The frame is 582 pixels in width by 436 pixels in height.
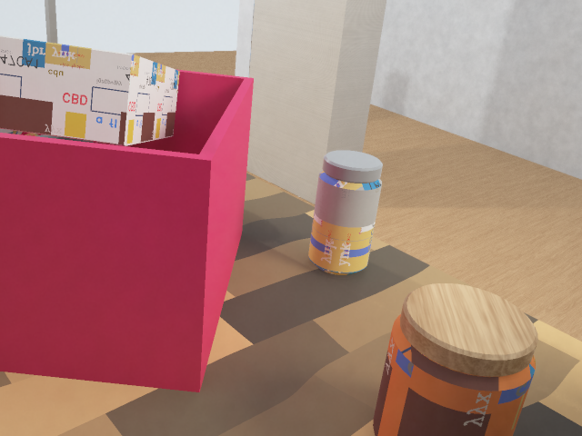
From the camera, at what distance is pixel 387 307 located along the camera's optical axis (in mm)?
529

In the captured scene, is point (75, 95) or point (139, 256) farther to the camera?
point (75, 95)

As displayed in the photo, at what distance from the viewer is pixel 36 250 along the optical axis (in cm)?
36.1

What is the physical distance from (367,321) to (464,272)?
1617mm

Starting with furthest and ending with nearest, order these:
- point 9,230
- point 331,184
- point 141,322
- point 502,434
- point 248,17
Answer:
point 248,17
point 331,184
point 141,322
point 9,230
point 502,434

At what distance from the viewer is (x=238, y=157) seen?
19.75 inches

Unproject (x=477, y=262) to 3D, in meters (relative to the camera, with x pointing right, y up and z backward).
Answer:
(0.683, -0.161, -2.115)

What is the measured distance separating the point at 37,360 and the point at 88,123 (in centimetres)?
16.7

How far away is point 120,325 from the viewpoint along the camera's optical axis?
381 mm

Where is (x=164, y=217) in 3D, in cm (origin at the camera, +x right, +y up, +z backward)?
(-7.6, 0.0, -34.8)

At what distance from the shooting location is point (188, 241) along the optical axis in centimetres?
35.4

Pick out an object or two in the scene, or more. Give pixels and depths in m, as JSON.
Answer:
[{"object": "jar", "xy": [456, 365], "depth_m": 0.313}]

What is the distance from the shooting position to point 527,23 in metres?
3.288

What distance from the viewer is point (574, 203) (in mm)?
2805

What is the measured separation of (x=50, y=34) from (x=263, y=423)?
345.3cm

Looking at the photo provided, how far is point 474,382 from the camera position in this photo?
0.313m

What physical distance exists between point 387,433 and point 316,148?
2.059 m

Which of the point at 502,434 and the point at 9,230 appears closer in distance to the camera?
the point at 502,434
